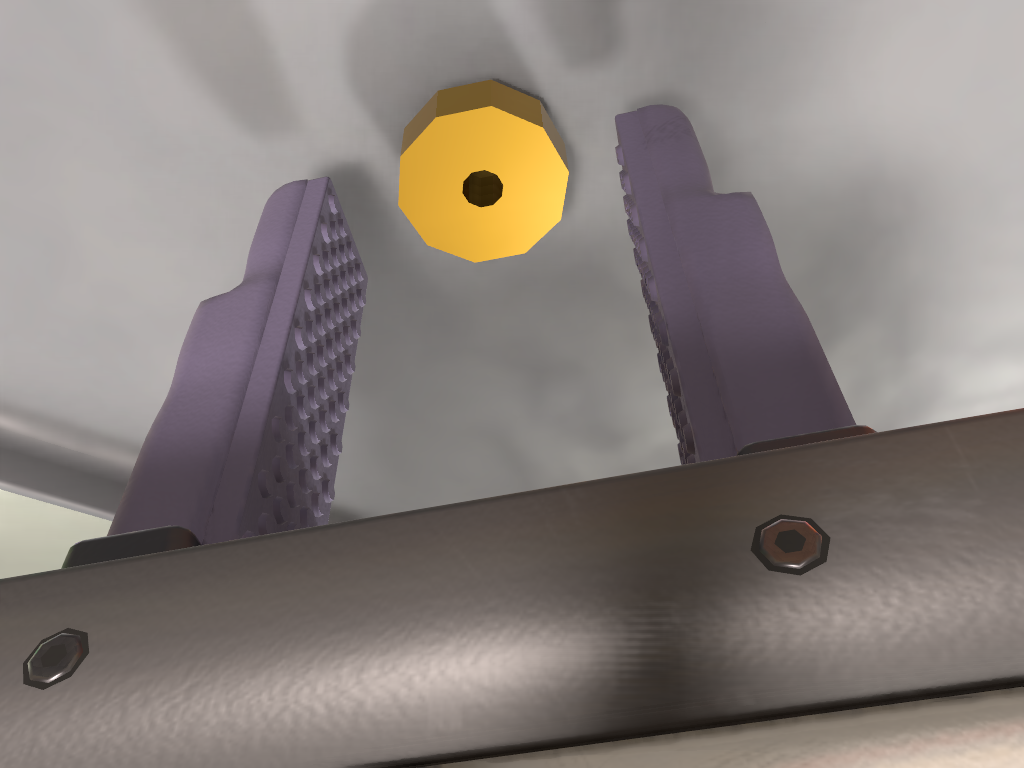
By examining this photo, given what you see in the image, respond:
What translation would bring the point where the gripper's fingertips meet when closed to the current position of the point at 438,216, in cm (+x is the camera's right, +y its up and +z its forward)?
(-0.8, -0.2, 0.5)

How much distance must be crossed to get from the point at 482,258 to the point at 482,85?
28mm

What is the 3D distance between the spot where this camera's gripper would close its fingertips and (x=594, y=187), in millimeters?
27

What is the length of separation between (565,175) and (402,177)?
26 millimetres

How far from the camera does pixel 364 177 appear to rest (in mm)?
166

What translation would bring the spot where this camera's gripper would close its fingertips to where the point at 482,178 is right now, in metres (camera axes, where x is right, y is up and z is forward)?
(-0.001, 0.006, 0.012)

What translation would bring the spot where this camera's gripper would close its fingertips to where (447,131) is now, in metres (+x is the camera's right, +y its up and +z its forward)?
(-0.006, 0.010, -0.004)

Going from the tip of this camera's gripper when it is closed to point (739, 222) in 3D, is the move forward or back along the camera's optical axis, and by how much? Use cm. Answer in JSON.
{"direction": "back", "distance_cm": 3.9}

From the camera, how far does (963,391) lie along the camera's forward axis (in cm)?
20.2

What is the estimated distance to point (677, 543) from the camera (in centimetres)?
6.2

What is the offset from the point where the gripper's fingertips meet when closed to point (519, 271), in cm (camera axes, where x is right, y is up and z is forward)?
(0.6, -0.8, 2.9)

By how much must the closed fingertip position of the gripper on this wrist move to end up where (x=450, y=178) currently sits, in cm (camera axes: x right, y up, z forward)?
(-0.5, 0.4, 0.1)

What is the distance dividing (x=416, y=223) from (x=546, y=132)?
1.03 inches

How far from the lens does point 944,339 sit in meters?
0.192

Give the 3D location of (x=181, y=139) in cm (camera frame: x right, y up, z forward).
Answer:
(-5.6, 4.1, 16.0)

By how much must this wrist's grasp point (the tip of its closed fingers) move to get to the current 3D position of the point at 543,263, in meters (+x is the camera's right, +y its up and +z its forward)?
(0.010, -0.006, 0.028)

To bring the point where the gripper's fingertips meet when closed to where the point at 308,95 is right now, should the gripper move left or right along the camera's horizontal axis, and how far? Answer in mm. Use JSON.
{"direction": "left", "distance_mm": 29}

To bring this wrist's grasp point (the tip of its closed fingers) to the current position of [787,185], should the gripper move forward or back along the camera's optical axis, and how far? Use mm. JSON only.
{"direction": "forward", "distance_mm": 19}

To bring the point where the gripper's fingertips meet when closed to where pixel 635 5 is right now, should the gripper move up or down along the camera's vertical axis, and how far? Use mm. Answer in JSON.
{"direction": "up", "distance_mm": 30}

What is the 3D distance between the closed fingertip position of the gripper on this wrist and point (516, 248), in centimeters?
1.3
